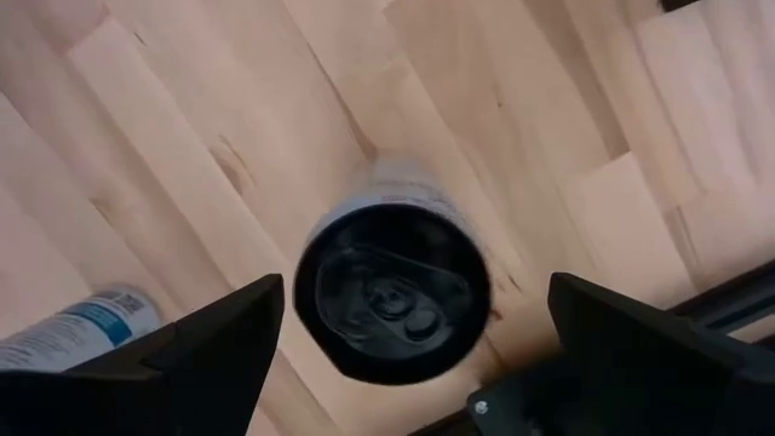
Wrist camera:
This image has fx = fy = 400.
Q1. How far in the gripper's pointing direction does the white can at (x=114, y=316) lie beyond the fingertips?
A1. 10.9 centimeters.

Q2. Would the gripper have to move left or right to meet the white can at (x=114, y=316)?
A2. Left.

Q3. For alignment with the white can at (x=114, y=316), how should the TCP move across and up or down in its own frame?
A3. Left: 17.7 centimeters, down: 8.5 centimeters.

